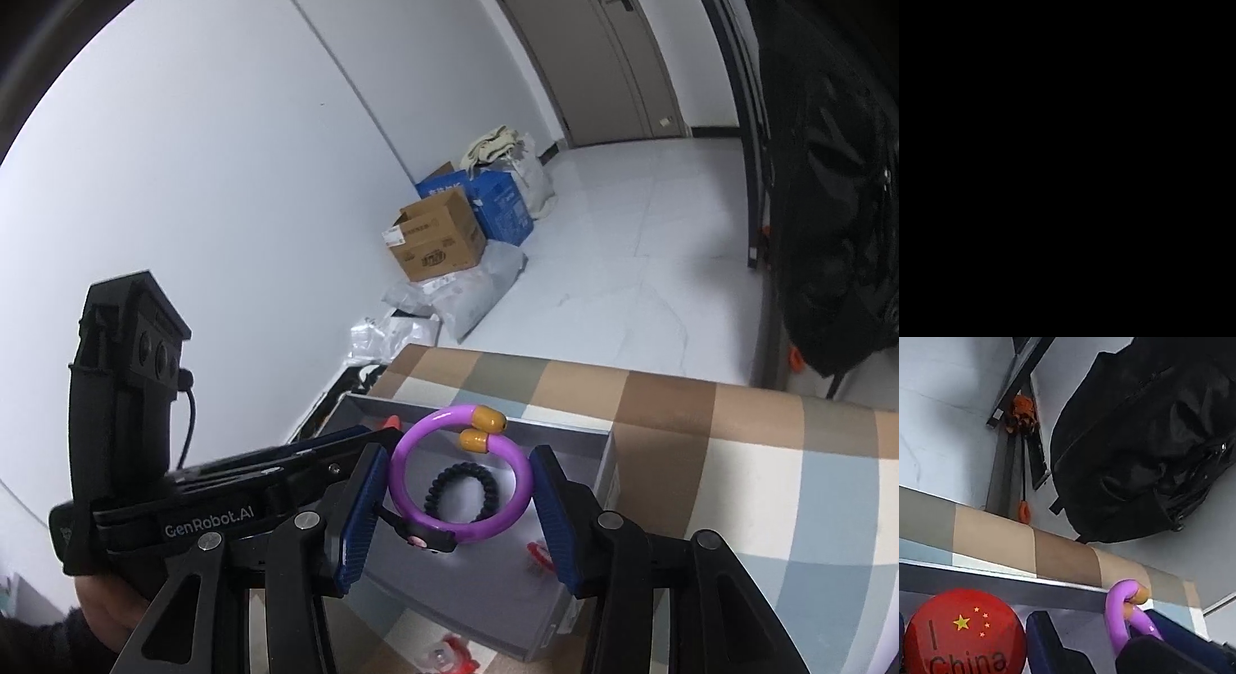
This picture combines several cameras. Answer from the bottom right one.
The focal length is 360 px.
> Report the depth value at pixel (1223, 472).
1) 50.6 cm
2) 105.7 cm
1
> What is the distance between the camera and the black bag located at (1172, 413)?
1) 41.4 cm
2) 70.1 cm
1
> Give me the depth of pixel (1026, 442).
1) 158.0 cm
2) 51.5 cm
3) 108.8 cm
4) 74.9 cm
3
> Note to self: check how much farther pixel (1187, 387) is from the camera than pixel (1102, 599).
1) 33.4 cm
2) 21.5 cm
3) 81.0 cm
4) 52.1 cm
2
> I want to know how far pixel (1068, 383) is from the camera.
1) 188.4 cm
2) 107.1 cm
2
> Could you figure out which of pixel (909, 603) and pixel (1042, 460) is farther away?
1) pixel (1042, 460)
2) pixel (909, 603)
1
